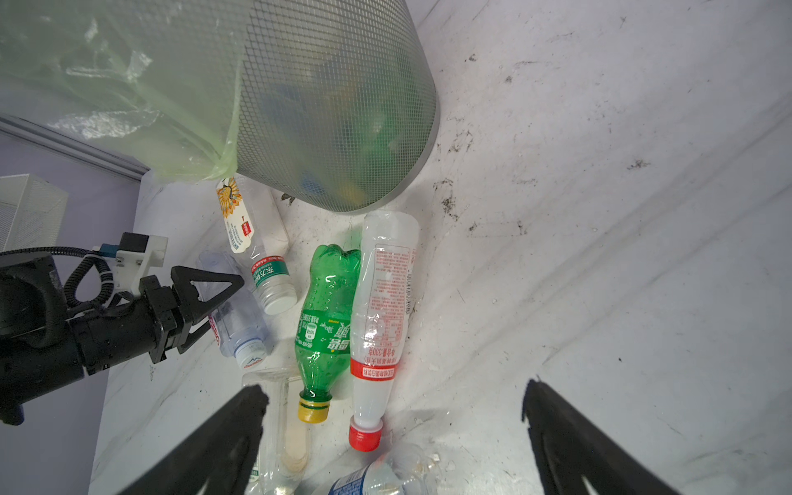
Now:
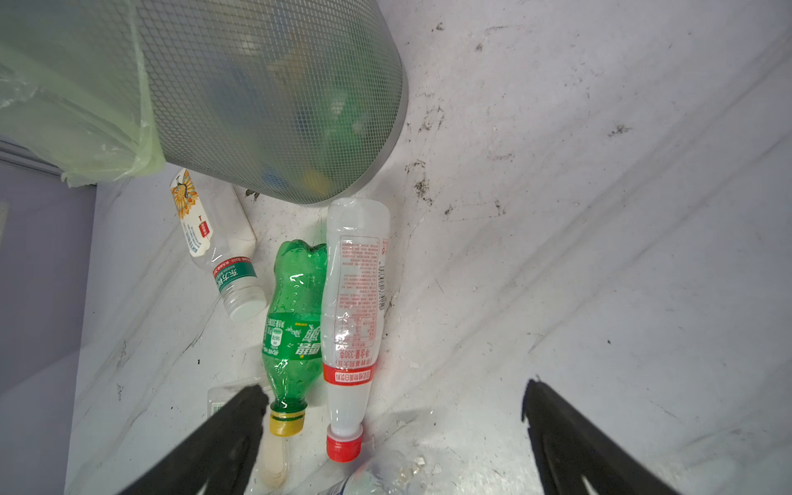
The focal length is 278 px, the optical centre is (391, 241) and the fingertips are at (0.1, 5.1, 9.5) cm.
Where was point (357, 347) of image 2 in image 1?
[384, 346]
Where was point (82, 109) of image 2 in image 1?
[187, 130]
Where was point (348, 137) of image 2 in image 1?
[384, 155]
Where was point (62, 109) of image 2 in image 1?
[171, 130]
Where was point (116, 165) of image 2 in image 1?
[196, 171]
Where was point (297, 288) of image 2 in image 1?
[332, 288]
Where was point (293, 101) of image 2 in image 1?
[341, 123]
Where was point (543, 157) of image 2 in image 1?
[564, 184]
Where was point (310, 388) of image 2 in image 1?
[335, 382]
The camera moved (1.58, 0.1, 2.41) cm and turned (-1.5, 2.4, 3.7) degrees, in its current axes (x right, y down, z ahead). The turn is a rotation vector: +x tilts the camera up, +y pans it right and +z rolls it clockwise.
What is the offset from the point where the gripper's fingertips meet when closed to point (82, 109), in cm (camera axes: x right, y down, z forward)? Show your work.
In image 1: (187, 130)
Lens distortion: small
Without the rotation = (187, 130) rotated by (1.5, -2.4, -3.7) degrees = (159, 132)
Parallax in x = 159 - 82 = 77 px
Pixels from centre = 159 - 391 = -232 px
Depth = (focal length × move right - pixels from centre × move ahead) / parallax = (278 × 1.58 - (-232) × 2.41) / 77 = (439.24 - (-559.12)) / 77 = 998.36 / 77 = 13.0 cm
Right of the camera ≈ -14.5 cm
Down from the camera ≈ -5.8 cm
From the fingertips = (right, down, depth) - fingertips = (-14.5, -5.8, 13.0) - (0.1, 5.1, 9.5) = (-14.6, -10.9, 3.5) cm
Between the fingers? no
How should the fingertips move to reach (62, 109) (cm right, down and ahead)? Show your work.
In image 1: (171, 130)
Lens distortion: small
Without the rotation = (171, 130) rotated by (1.5, -2.4, -3.7) degrees = (142, 133)
Parallax in x = 142 - 62 = 80 px
Pixels from centre = 142 - 391 = -249 px
Depth = (focal length × move right - pixels from centre × move ahead) / parallax = (278 × 1.58 - (-249) × 2.41) / 80 = (439.24 - (-600.09)) / 80 = 1039.33 / 80 = 13.0 cm
Right of the camera ≈ -15.5 cm
Down from the camera ≈ -5.8 cm
From the fingertips = (right, down, depth) - fingertips = (-15.5, -5.8, 13.0) - (0.1, 5.1, 9.5) = (-15.6, -10.9, 3.5) cm
Between the fingers? no
